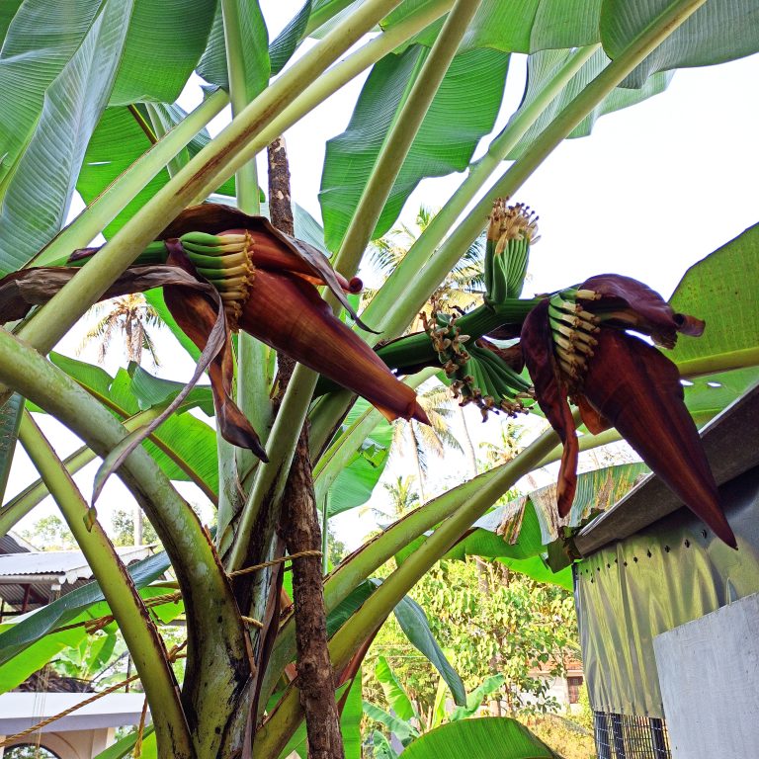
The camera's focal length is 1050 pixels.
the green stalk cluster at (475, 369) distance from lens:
5 ft
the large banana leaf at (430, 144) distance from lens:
7 ft
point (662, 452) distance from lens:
4 ft
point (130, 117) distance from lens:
7 ft
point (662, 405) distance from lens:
4 ft
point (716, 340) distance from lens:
5 ft
